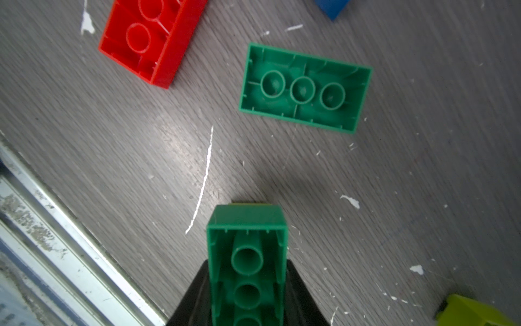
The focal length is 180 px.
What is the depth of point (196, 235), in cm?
14.0
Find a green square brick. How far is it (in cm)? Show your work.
Position in the image: (259, 294)
Edge pixels: (208, 265), (285, 265)
Size in pixels = 285 − 208 = 77 px
Actual size ≈ 3.2 cm
Depth = focal length × actual size / size in pixels = 180 × 3.2 / 77 = 7.5 cm
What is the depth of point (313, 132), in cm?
12.0
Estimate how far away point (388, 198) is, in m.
0.13
